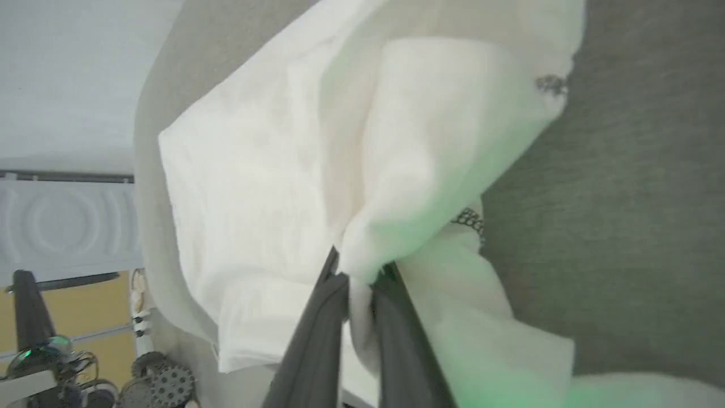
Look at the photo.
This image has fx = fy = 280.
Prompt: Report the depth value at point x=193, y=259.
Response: 26.4 cm

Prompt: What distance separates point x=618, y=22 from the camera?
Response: 7.9 cm

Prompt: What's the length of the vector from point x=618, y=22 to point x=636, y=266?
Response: 7.5 cm

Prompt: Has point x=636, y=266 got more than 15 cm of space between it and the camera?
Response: No

